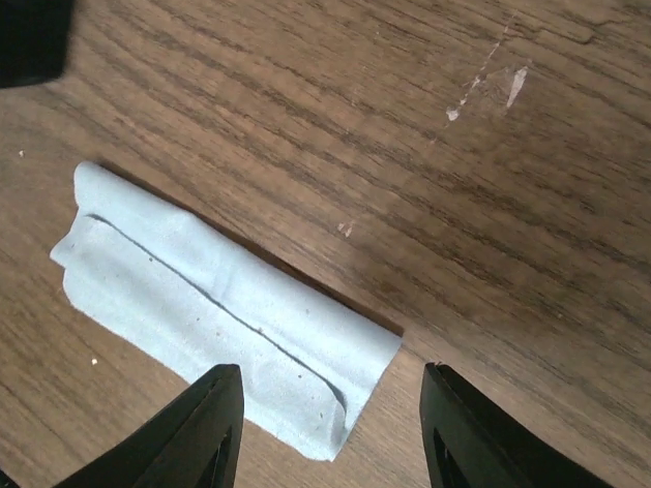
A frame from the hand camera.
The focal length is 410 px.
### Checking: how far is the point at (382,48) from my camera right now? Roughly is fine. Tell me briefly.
That's 12cm.

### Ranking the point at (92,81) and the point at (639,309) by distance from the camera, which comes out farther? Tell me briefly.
I think the point at (92,81).

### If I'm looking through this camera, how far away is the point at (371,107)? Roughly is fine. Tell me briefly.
It's about 12cm away.

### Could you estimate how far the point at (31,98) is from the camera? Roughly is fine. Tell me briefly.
Close to 16cm.

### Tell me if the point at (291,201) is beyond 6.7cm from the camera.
Yes

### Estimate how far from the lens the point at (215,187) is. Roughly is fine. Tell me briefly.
About 14cm.

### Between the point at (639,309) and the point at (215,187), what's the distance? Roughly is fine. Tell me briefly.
Close to 14cm.

